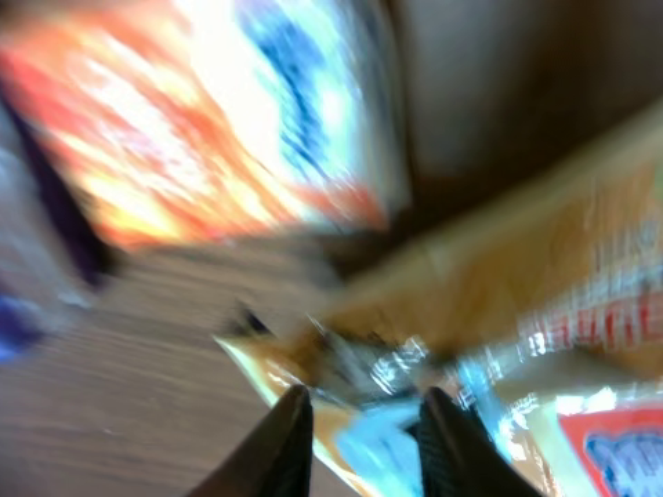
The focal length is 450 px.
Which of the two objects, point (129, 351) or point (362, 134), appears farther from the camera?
point (129, 351)

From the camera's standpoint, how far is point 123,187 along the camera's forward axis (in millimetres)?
99

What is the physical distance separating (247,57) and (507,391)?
0.288 feet

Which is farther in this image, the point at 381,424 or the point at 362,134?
the point at 381,424

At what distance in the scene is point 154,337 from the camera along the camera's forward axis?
0.579 ft

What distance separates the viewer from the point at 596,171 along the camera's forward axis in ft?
0.28

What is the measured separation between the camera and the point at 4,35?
0.283ft

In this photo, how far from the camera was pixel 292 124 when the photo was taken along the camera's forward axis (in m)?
0.08

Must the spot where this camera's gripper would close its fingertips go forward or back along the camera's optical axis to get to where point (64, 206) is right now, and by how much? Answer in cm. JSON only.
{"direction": "forward", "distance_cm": 3.6}

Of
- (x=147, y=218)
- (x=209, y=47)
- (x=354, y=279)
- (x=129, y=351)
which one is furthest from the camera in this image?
(x=129, y=351)

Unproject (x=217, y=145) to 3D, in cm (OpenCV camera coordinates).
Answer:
(-2.1, -1.9, 8.6)

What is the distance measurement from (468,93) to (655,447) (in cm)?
8.5

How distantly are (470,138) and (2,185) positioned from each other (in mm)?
116

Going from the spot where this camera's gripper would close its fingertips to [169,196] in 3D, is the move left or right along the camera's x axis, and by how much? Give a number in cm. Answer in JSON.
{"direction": "left", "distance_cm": 4.1}

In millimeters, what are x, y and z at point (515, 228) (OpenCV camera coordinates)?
(40, -4, 95)

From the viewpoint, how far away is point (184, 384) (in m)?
0.19

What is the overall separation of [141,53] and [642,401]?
11.9 centimetres

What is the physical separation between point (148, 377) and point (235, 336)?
0.198 feet

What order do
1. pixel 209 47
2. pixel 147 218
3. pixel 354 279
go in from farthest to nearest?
pixel 354 279, pixel 147 218, pixel 209 47

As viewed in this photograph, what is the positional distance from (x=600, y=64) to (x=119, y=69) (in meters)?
0.09

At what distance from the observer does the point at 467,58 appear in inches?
3.43

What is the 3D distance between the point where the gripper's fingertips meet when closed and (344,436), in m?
0.03

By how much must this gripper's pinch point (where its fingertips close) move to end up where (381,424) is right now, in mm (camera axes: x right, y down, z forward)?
(6, 10, 17)

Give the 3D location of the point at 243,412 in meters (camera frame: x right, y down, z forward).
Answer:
(-0.035, 0.066, 0.183)

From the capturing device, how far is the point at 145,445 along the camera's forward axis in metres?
0.23

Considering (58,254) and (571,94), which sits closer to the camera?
(571,94)

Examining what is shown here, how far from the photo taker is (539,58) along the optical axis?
8.3cm
